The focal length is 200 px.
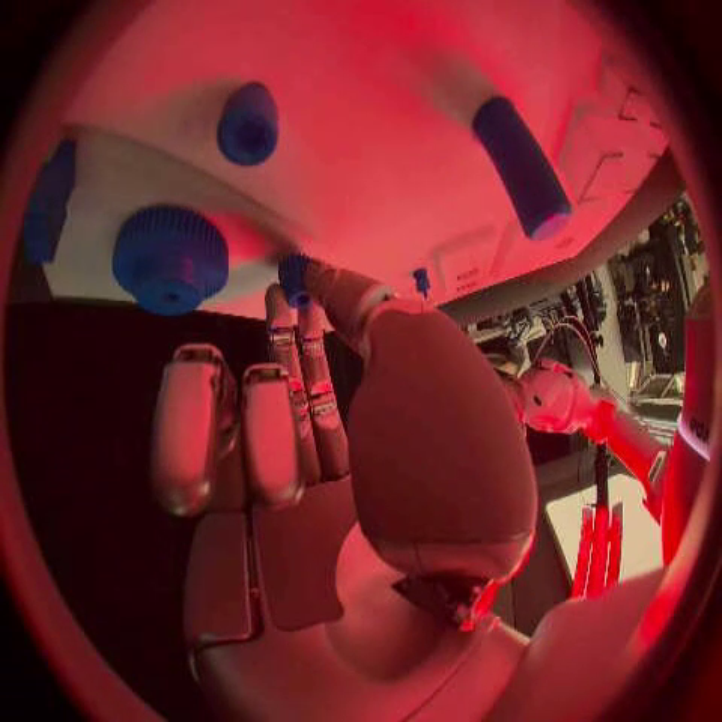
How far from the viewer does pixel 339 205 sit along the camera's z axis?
0.077 metres

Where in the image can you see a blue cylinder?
(522, 164)

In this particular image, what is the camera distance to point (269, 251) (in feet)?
0.329

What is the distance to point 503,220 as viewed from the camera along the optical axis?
0.111m

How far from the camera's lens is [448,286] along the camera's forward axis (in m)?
0.204

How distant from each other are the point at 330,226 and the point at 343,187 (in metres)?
0.023

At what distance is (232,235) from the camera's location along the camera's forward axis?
0.080 m

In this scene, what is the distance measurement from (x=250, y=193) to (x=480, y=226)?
0.143 meters

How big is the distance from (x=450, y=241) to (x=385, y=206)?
2.97 inches

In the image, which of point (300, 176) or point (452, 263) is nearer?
point (300, 176)

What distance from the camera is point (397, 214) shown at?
92mm

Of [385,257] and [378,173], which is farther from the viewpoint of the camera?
[385,257]

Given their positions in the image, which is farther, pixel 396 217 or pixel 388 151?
pixel 396 217

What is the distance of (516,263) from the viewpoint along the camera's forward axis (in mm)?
179

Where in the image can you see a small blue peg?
(294, 273)

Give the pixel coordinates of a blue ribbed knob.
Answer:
[170,254]

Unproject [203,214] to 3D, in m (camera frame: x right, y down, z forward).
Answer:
(-0.065, -0.050, 0.064)

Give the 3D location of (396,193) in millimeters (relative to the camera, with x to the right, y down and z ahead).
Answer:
(18, -59, 76)

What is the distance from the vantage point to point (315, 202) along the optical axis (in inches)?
2.85
